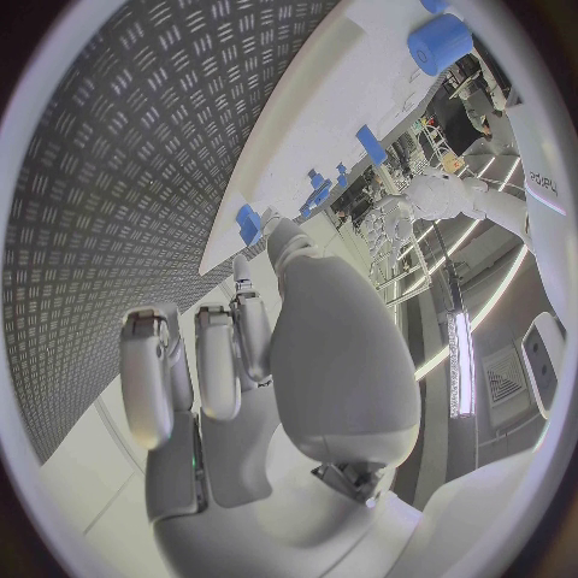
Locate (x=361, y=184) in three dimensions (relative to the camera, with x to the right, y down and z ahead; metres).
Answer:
(0.932, -0.991, 1.655)

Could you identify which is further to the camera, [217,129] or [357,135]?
[357,135]

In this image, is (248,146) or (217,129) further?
(248,146)

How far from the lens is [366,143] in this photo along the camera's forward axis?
0.437 feet

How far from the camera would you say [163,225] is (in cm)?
8.2

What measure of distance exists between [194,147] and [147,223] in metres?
0.043

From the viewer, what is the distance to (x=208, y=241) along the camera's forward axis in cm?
14.1

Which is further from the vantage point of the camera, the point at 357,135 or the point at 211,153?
the point at 357,135

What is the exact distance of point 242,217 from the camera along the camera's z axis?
0.140 metres

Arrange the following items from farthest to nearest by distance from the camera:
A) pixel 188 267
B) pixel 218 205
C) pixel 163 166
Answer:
pixel 188 267 > pixel 218 205 > pixel 163 166

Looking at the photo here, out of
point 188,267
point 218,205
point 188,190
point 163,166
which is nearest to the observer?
point 163,166

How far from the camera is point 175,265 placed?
12.6cm

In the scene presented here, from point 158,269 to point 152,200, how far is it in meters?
0.061

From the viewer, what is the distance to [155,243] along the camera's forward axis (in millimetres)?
87

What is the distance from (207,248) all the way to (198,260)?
0.020 metres

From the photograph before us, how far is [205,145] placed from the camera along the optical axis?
0.064m

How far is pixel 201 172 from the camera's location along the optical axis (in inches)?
3.03

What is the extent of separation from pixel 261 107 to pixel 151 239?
0.090 metres

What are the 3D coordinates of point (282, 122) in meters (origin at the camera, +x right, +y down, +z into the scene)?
(-0.001, -0.072, 0.070)

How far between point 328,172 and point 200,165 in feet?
0.706

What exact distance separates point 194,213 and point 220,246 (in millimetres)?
75

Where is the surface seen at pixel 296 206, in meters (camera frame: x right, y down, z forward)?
(0.025, -0.120, 0.282)

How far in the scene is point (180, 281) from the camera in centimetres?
15.7
